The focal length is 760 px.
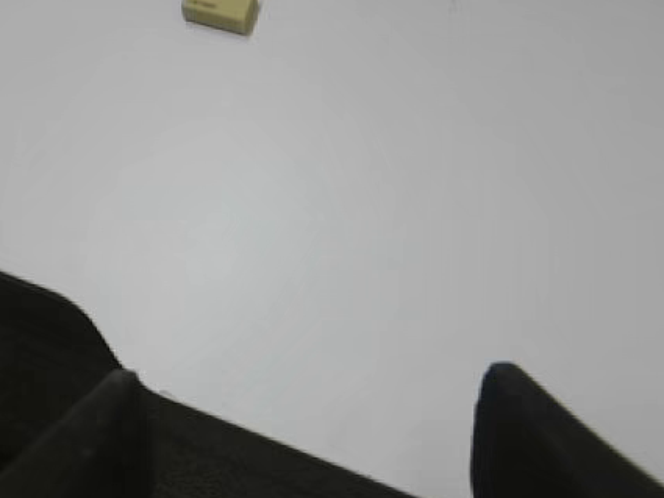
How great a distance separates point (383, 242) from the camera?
0.333 metres

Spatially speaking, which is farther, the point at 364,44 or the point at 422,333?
the point at 364,44

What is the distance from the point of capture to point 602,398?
1.019ft

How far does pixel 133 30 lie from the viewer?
1.213ft

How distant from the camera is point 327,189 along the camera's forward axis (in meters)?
0.342

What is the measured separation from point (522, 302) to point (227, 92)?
0.539 feet

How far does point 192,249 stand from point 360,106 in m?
0.102

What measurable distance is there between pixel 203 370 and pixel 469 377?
108mm

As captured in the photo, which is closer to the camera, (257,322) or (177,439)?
(257,322)

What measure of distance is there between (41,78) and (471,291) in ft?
0.720

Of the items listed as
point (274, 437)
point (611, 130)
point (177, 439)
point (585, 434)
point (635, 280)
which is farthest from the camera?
point (177, 439)

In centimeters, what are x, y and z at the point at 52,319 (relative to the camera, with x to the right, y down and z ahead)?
(-35.9, 9.0, 98.2)

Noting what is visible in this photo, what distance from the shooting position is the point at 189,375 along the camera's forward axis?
31.1 centimetres

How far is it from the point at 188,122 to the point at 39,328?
71.4 cm

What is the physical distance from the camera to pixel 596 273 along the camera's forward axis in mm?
330

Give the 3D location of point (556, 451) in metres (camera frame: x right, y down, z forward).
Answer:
(0.027, 0.024, 0.091)

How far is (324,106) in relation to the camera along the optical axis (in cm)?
35.7

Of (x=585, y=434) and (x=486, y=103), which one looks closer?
(x=585, y=434)

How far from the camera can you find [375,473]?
298 millimetres

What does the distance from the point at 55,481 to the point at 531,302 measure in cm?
26.6

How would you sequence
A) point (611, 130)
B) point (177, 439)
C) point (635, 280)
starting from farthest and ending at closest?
point (177, 439)
point (611, 130)
point (635, 280)

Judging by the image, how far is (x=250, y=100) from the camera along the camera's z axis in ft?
1.174

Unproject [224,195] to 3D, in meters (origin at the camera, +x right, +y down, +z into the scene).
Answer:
(-0.048, -0.024, 0.340)
